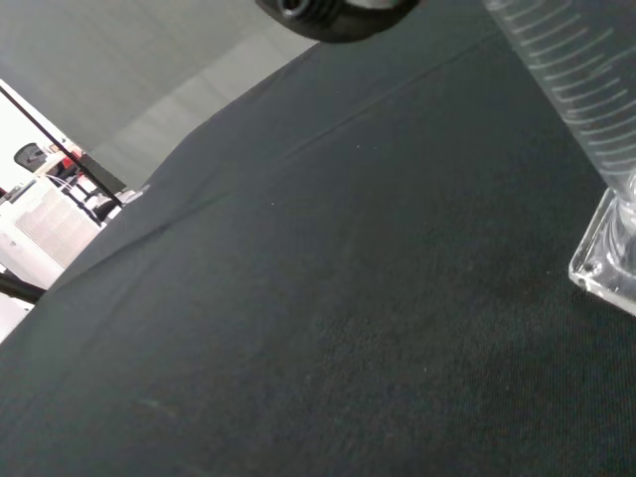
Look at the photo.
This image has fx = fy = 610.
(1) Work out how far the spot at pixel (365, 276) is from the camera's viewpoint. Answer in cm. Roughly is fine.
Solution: Roughly 24 centimetres.
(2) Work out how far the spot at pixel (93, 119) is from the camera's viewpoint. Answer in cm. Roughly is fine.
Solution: Roughly 211 centimetres.
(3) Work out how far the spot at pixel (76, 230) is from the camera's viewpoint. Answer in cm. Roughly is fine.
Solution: Roughly 255 centimetres.
